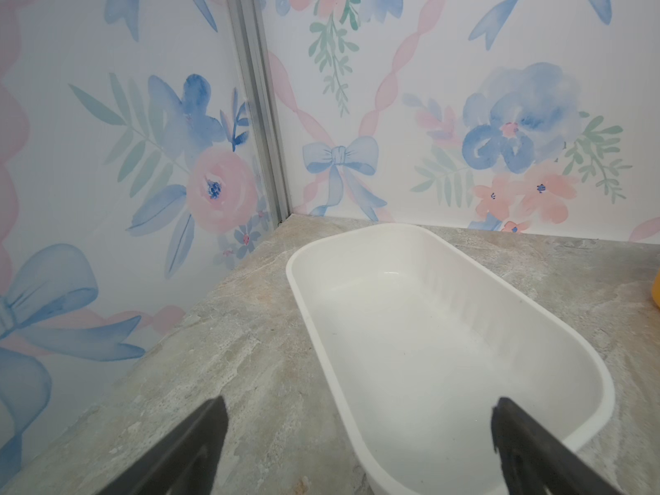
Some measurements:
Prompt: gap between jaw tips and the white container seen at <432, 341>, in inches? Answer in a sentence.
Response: It measures 7.5 inches.

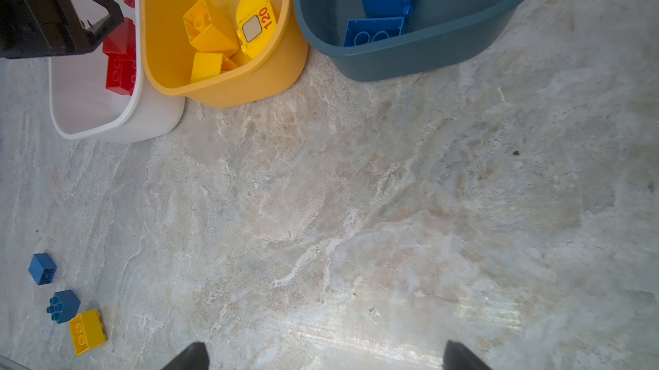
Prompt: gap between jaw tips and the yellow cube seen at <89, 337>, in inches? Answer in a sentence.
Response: It measures 16.6 inches.

